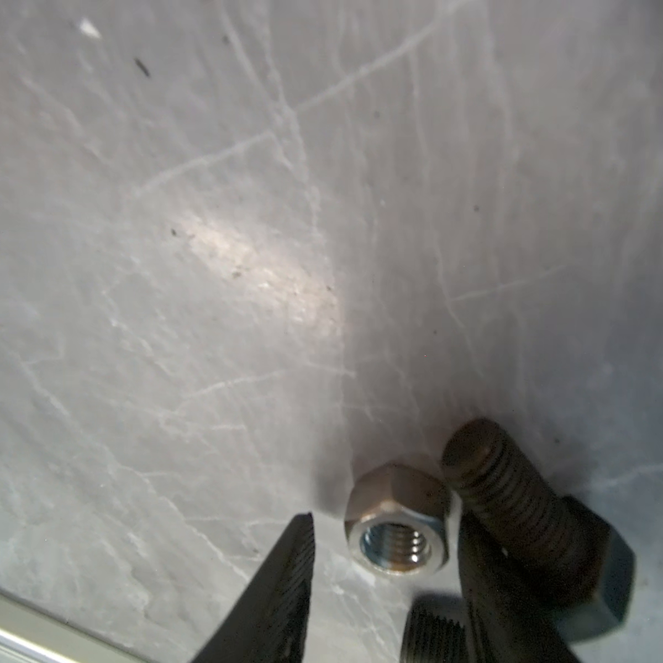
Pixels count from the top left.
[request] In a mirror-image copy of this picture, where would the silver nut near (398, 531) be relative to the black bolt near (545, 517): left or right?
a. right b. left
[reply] a
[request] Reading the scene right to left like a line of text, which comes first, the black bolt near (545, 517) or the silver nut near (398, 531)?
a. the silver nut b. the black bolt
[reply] b
